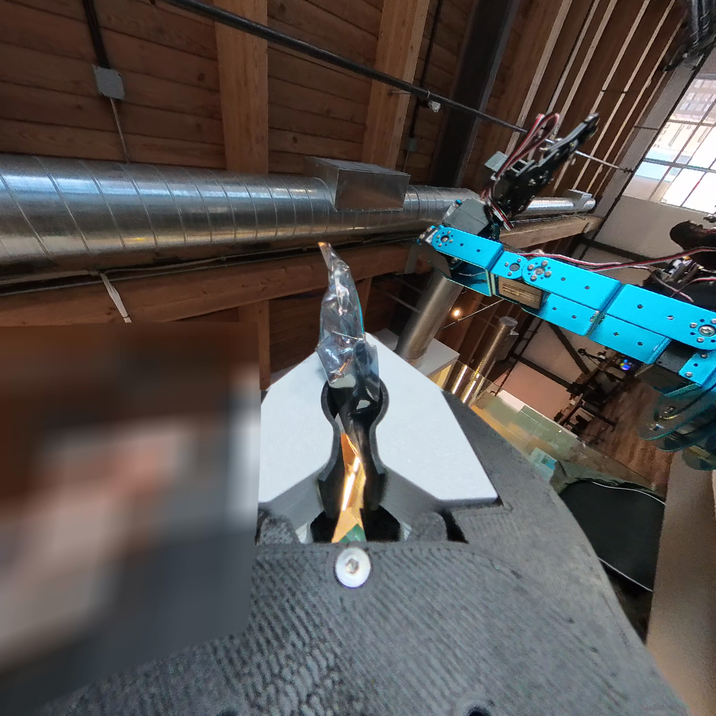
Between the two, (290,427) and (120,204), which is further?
(120,204)

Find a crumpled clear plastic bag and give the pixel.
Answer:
[343, 310]

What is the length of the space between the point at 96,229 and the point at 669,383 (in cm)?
164.4

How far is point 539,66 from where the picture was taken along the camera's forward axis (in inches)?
125.01

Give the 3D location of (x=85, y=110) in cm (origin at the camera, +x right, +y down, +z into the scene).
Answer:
(-130.1, -118.0, 143.3)

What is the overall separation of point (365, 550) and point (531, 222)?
6145 millimetres

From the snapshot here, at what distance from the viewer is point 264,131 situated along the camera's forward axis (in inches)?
68.00

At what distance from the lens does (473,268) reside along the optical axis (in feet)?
1.05

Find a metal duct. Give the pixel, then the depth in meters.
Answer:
[174,209], 1.304 meters

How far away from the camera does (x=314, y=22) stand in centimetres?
186.8

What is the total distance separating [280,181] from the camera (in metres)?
1.67

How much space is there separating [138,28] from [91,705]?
2.33 metres

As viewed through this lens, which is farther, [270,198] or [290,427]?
[270,198]

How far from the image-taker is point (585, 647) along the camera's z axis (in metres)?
0.04

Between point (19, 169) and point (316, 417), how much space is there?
1.62 m

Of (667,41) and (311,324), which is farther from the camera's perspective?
(667,41)

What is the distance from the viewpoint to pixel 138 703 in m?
0.04

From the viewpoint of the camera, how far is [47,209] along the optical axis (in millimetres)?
1057

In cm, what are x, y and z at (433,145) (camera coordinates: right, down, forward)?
(80.1, -224.6, 317.1)
